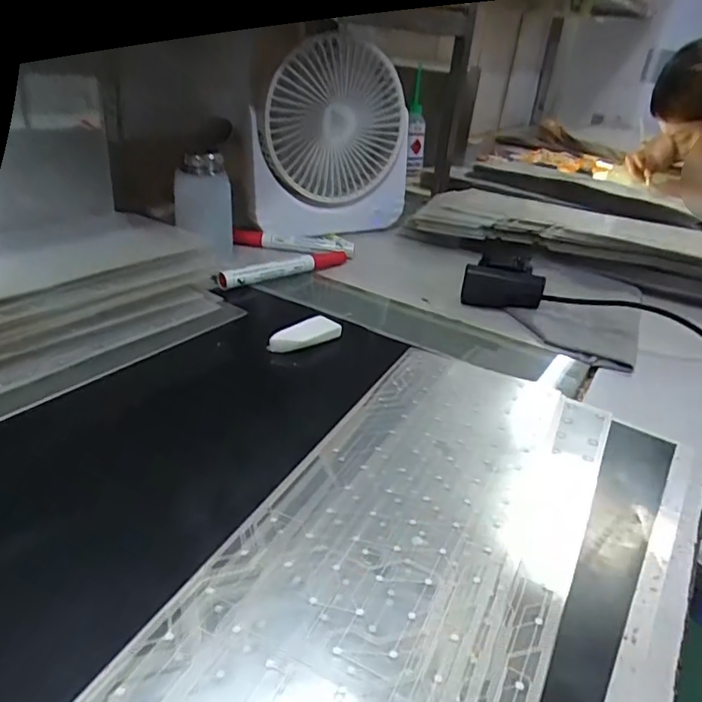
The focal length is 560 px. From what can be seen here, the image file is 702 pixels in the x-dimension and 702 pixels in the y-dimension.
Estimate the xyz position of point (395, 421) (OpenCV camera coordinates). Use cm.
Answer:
(2.7, 4.3, 34.2)

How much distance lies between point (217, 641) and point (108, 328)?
243 mm

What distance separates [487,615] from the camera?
22.8cm

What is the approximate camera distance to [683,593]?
246 mm

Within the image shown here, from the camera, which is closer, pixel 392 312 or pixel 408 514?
pixel 408 514

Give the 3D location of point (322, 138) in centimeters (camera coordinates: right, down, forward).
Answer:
(-3.2, -23.8, 62.7)

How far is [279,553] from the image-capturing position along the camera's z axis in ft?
0.809

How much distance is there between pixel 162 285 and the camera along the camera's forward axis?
0.407 meters

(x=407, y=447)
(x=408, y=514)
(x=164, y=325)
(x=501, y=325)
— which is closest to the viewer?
(x=408, y=514)

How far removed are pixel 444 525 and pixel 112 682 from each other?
0.151m

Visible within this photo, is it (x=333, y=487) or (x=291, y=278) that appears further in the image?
(x=291, y=278)

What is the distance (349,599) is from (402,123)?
1.787 feet

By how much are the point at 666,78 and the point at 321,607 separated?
131.2 centimetres

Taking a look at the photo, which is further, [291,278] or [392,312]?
[291,278]

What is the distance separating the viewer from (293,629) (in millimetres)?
216

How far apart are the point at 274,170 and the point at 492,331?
296 millimetres

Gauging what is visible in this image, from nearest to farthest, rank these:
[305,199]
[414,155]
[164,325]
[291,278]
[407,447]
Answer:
[407,447] → [164,325] → [291,278] → [305,199] → [414,155]

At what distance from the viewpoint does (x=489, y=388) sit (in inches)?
15.13

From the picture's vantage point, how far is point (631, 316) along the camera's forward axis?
0.478 meters

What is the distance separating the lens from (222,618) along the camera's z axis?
0.711 feet

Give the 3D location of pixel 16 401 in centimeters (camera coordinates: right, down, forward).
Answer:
(-19.6, 2.9, 33.0)

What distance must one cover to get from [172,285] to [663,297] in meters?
0.464

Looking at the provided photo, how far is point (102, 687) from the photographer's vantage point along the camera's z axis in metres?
0.192
